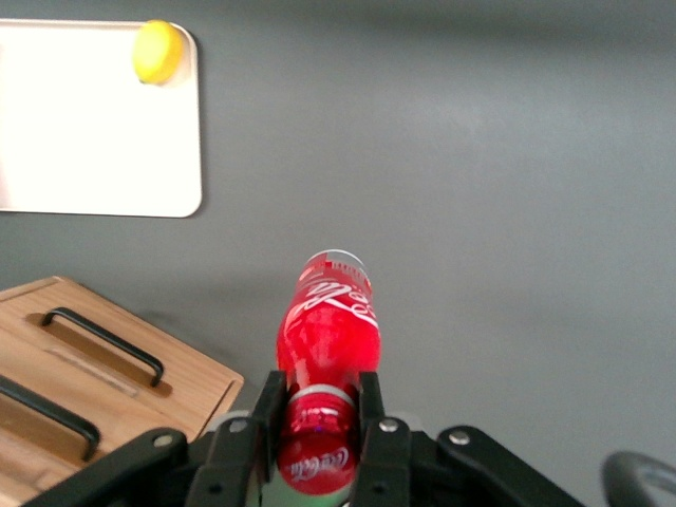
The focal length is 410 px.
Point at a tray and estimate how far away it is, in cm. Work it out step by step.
Pixel: (97, 142)
Opposite edges: (100, 22), (100, 213)
Span in pixels = 213 - 22 = 191 px
Actual span ≈ 27.0 cm
Depth = focal length × actual span / span in pixels = 410 × 27.0 / 191 = 58.0 cm
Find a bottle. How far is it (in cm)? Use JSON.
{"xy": [330, 335], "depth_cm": 17.3}
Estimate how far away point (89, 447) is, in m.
0.40
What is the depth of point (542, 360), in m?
0.65
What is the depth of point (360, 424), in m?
0.12
